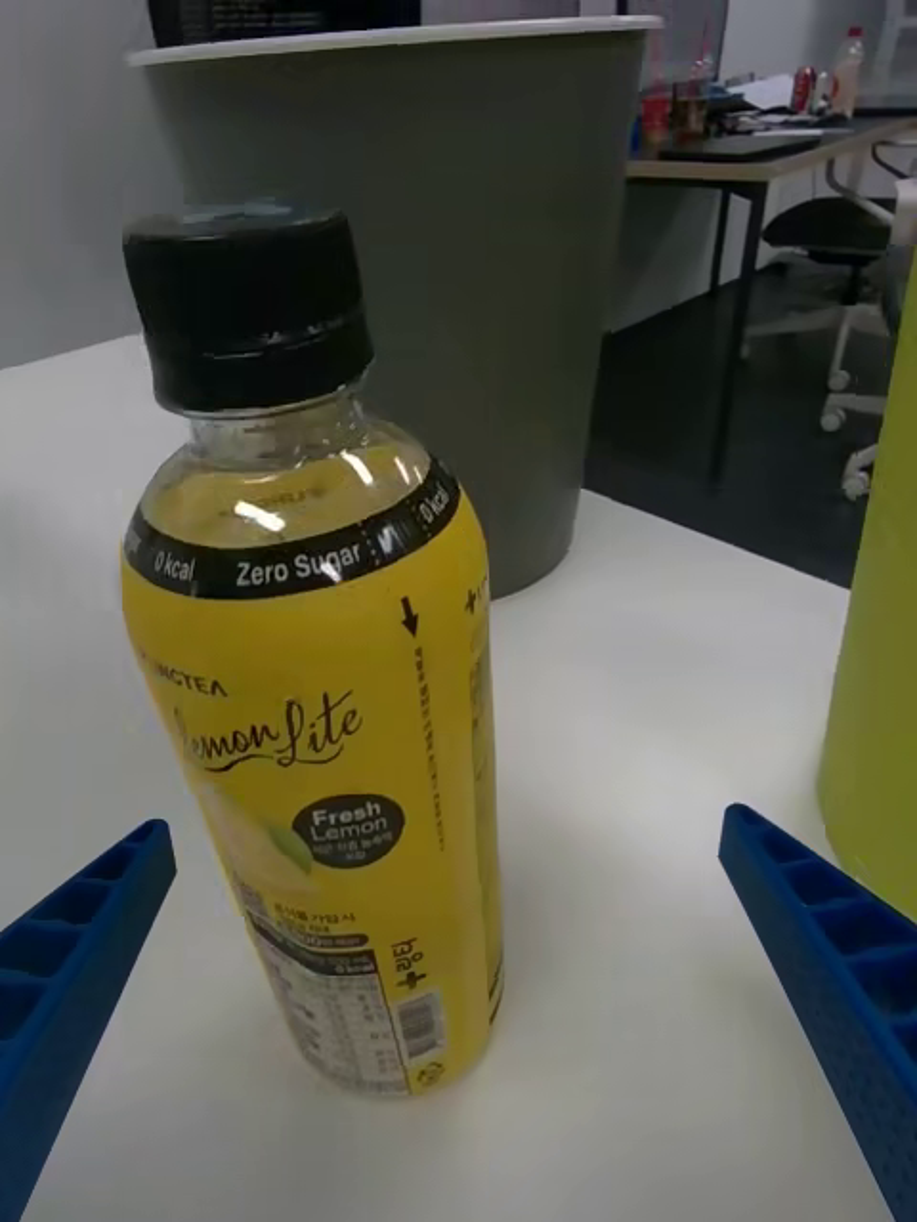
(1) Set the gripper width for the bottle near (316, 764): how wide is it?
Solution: 6.0 centimetres
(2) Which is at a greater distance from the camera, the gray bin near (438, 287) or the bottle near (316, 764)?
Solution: the gray bin
